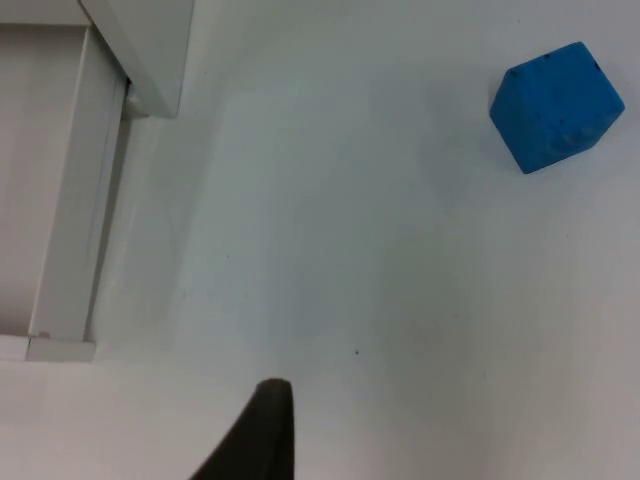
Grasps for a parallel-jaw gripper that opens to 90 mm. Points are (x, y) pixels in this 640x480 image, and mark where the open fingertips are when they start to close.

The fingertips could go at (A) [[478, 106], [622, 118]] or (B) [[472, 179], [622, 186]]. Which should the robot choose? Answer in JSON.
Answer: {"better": "A", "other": "slips"}

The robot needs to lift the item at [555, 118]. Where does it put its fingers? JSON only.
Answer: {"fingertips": [[489, 87], [613, 146]]}

